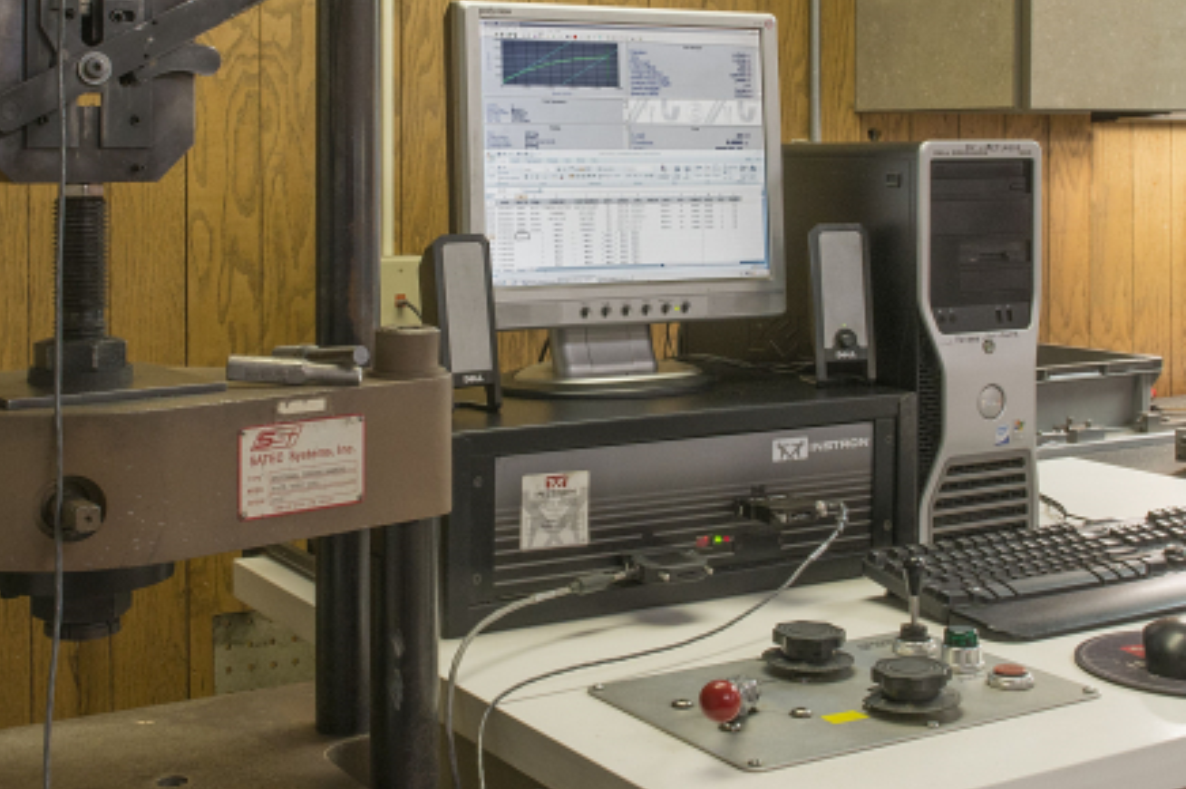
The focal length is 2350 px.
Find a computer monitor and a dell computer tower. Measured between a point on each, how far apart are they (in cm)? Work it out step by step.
Computer monitor: pixel (618, 178), depth ≈ 272.5 cm
Dell computer tower: pixel (934, 308), depth ≈ 265.1 cm
Difference across the image ≈ 38.0 cm
Depth difference = 272.5 - 265.1 = 7.4 cm
Straight-line distance = √(difference across the image² + depth difference²) = √(38.0² + 7.4²) = 38.7 cm
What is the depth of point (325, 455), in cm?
190.1
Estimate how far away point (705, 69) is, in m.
2.78
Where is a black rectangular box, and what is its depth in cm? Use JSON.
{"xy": [665, 493], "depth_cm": 248.0}
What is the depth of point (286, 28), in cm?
355.4
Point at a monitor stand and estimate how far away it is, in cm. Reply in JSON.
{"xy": [605, 368], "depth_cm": 270.7}
